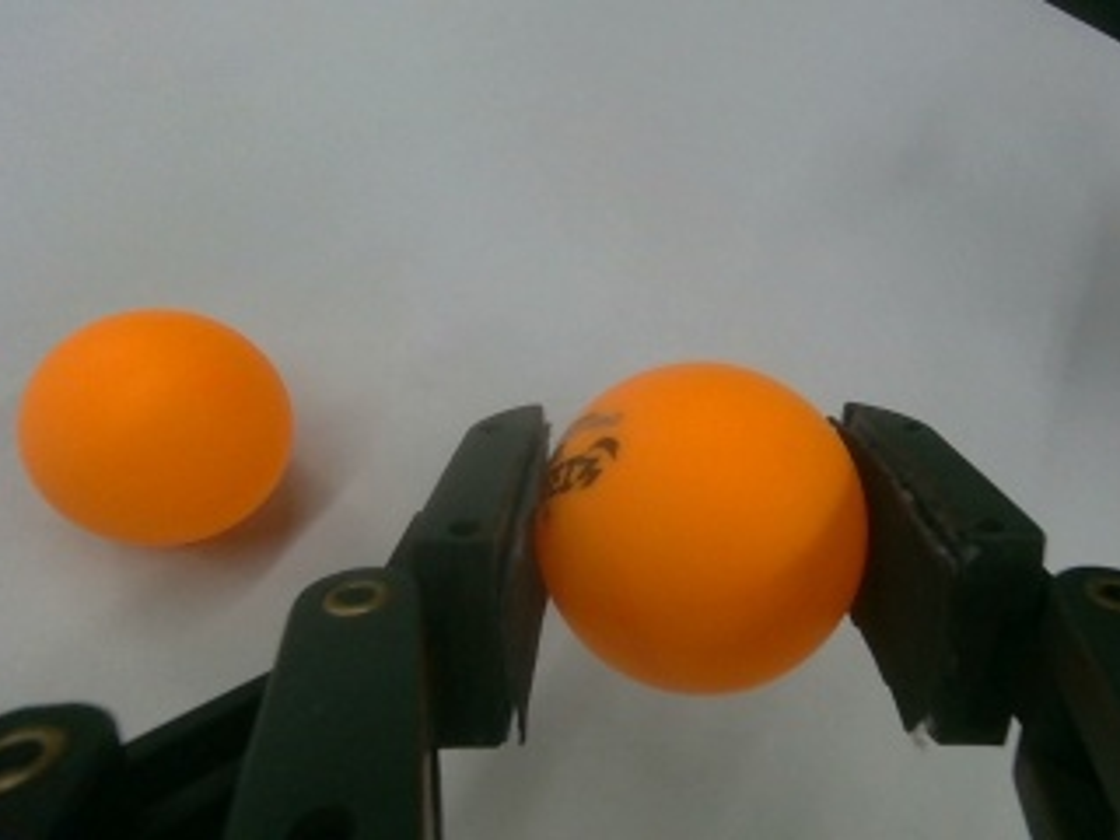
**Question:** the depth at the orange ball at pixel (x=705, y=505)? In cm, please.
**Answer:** 6.8 centimeters.

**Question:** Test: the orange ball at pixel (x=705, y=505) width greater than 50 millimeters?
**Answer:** No.

